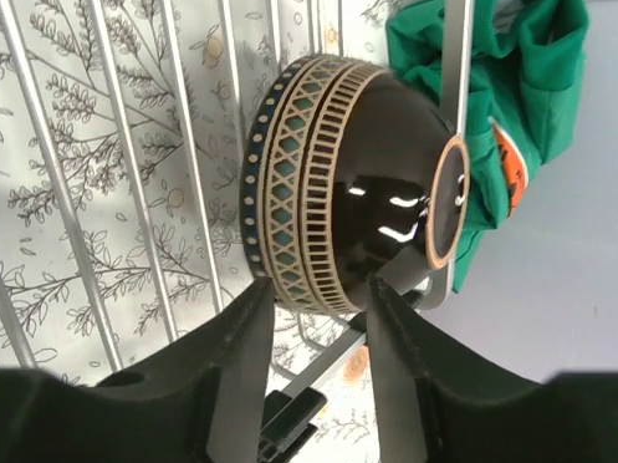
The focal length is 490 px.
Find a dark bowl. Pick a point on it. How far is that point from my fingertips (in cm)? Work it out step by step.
Where the fingertips would meet: pixel (319, 287), depth: about 14.9 cm
Dark bowl: pixel (355, 181), depth: about 16.3 cm
Ahead = object depth - fingertip depth = 16.3 - 14.9 = 1.4 cm
Right of the fingertips: about 1.2 cm
Down from the fingertips: about -3.4 cm
Distance = sqrt(ahead^2 + right^2 + down^2) = sqrt(1.4^2 + 1.2^2 + (-3.4)^2) = 3.9 cm
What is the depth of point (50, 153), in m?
0.170
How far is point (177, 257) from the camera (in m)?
0.228
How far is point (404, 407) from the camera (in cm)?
8.1
